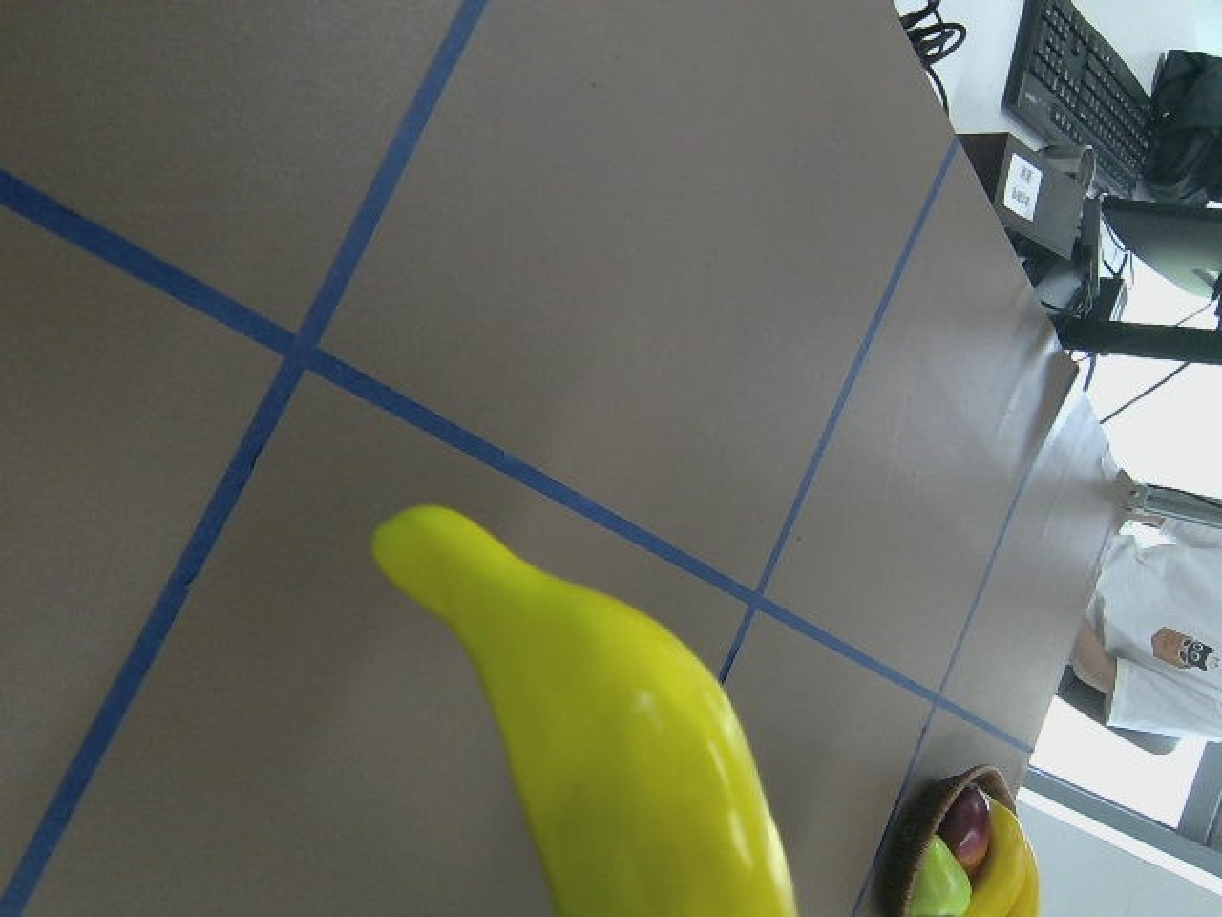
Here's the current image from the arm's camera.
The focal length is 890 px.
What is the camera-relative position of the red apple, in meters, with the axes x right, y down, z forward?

0.369, 0.379, 0.922

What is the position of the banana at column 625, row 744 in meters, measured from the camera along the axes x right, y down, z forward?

0.002, 0.034, 0.106

